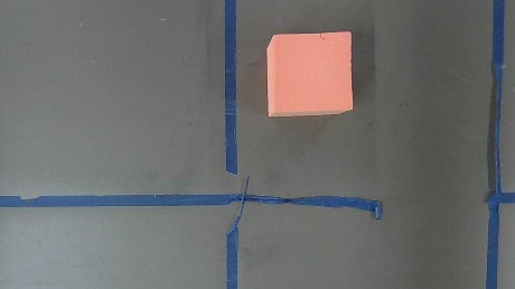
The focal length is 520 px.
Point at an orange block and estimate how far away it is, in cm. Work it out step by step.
Location: (309, 64)
Edge pixels: (308, 33), (310, 114)
Size in pixels = sqrt((310 - 308)^2 + (114 - 33)^2) = 81 px
Real size ≈ 6.2 cm
Distance = focal length * real size / size in pixels = 520 * 6.2 / 81 = 39.8 cm
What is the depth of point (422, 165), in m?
0.468
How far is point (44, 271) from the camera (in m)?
0.474
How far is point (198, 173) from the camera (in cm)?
46.7
